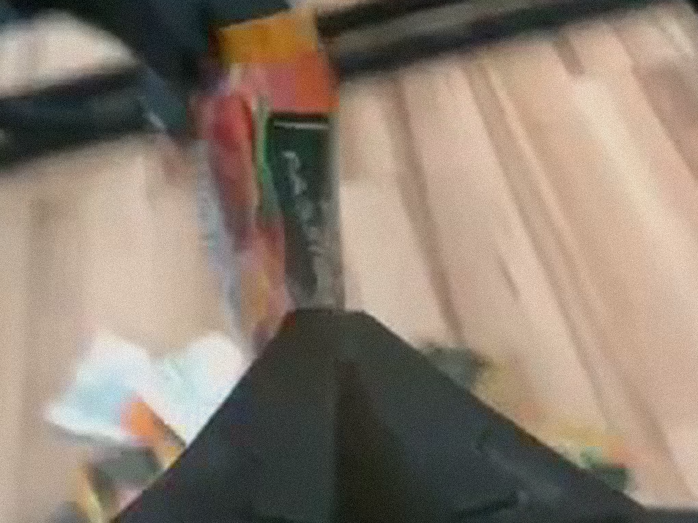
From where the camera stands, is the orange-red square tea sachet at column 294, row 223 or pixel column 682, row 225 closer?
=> the orange-red square tea sachet at column 294, row 223
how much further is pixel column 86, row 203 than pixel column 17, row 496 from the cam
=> about 13.3 cm
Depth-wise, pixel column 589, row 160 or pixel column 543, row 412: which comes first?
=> pixel column 543, row 412
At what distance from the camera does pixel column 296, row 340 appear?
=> about 9.5 cm
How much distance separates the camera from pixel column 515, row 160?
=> about 62.6 cm
